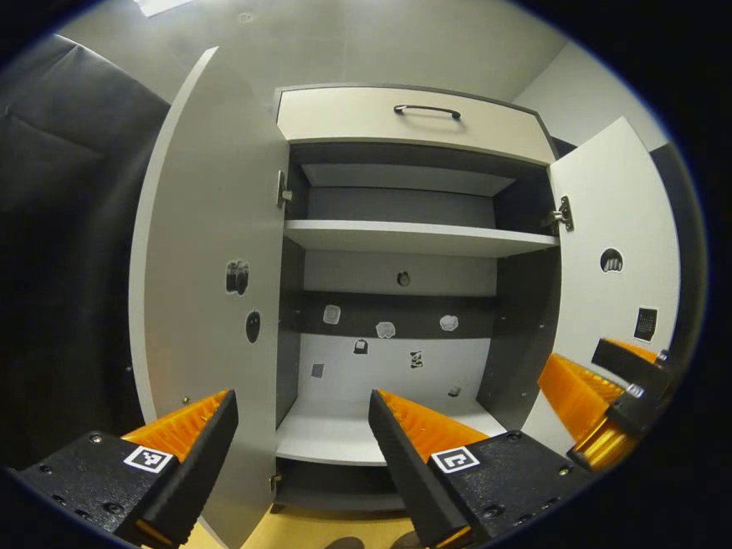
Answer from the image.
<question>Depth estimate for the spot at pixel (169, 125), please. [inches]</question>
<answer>4.5 in</answer>
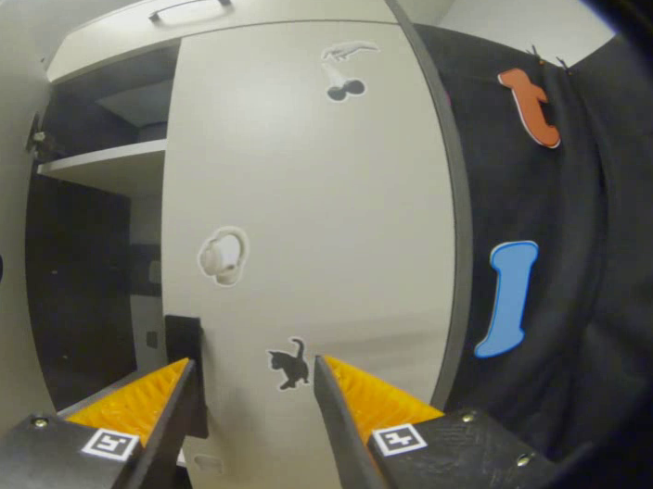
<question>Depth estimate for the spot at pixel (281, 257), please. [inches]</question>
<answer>8.4 in</answer>
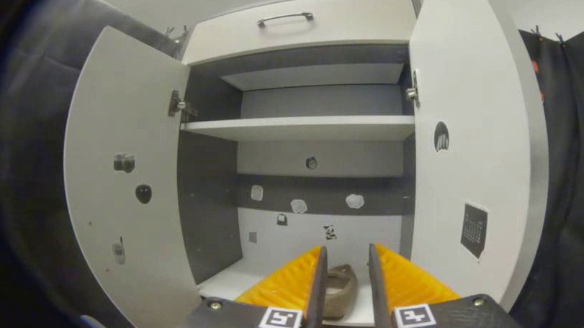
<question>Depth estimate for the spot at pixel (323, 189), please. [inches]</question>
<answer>25.9 in</answer>
